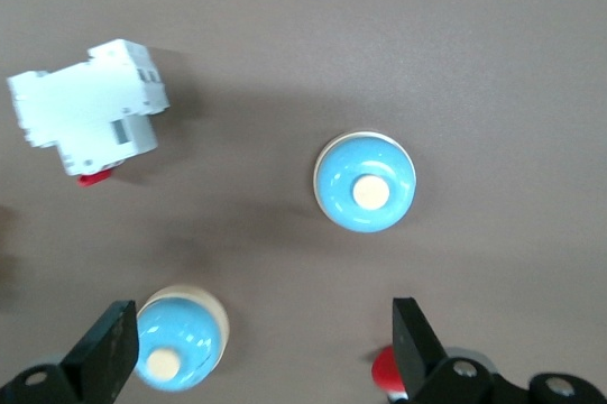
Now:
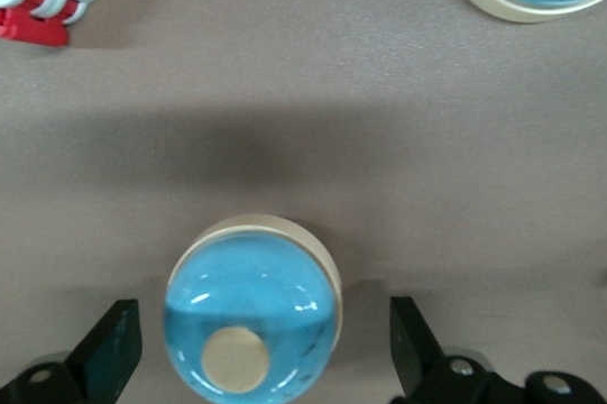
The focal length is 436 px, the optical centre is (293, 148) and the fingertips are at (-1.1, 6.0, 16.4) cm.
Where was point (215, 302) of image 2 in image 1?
[160, 333]
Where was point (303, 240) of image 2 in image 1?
[211, 307]
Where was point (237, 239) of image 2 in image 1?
[177, 301]
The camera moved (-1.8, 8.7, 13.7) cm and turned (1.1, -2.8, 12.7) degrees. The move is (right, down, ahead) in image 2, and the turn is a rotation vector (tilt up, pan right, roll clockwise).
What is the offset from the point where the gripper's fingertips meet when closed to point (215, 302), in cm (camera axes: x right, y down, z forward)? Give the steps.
Same point in image 1: (160, 333)
Lens distortion: small
Corrected for the turn = (160, 333) rotated by (-1.1, 2.8, -12.7) degrees = (226, 363)
Disparity in y = 363 - 302 = 61 px
Pixels from centre = 363 - 148 = 215 px
Depth = (focal length * move down - pixels from centre * move ahead) / disparity = (436 * 8.7 - 215 * 13.7) / 61 = (3793.2 - 2945.5) / 61 = 847.7 / 61 = 13.9 cm
Right of the camera = (x - centre x) * depth / focal length = (215 - 293) * 13.9 / 436 = -2.5 cm
Down from the camera = (y - centre y) * depth / focal length = (302 - 148) * 13.9 / 436 = 4.9 cm
From the fingertips = (right, down, depth) - fingertips = (-2.5, 4.9, 13.9) - (-1.1, 6.0, 16.4) = (-1.4, -1.1, -2.5) cm
Between the fingers? maybe
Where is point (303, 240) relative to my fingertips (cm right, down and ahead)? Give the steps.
Same point in image 1: (211, 307)
Lens distortion: small
Corrected for the turn = (211, 307) rotated by (-1.1, 2.8, -12.7) degrees = (270, 327)
Disparity in y = 327 - 240 = 87 px
Pixels from centre = 327 - 148 = 179 px
Depth = (focal length * move down - pixels from centre * move ahead) / disparity = (436 * 8.7 - 179 * 13.7) / 87 = (3793.2 - 2452.3) / 87 = 1340.9 / 87 = 15.4 cm
Right of the camera = (x - centre x) * depth / focal length = (303 - 293) * 15.4 / 436 = 0.4 cm
Down from the camera = (y - centre y) * depth / focal length = (240 - 148) * 15.4 / 436 = 3.2 cm
From the fingertips = (right, down, depth) - fingertips = (0.4, 3.2, 15.4) - (-1.1, 6.0, 16.4) = (1.5, -2.8, -1.0) cm
Between the fingers? no
